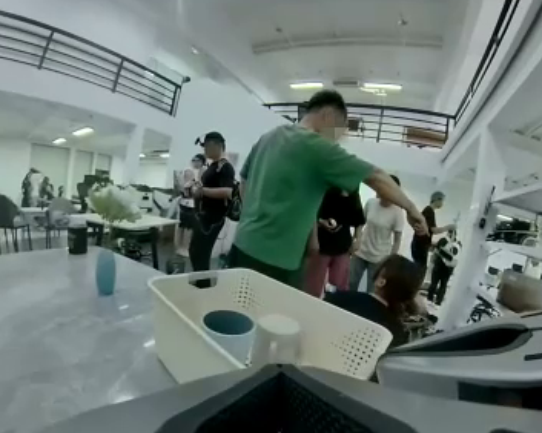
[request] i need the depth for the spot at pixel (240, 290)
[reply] ~525 millimetres
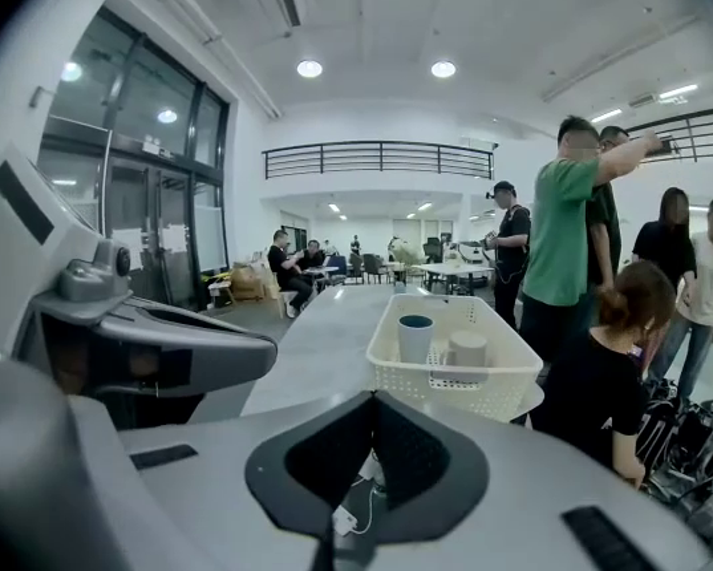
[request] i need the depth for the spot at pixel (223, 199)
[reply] ~3847 millimetres
